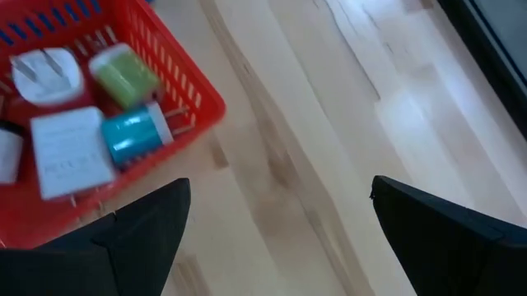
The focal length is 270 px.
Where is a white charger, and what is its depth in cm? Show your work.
Pixel: (72, 154)
Endpoints: (63, 112), (79, 191)
Span in pixels = √((79 − 63)² + (191 − 112)²) = 81 px
Actual span ≈ 4.6 cm
Depth = focal length × actual span / span in pixels = 270 × 4.6 / 81 = 15.3 cm
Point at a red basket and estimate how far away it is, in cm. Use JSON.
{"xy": [67, 24], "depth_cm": 15.8}
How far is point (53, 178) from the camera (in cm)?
14.4
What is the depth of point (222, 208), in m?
0.184
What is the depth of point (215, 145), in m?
0.194
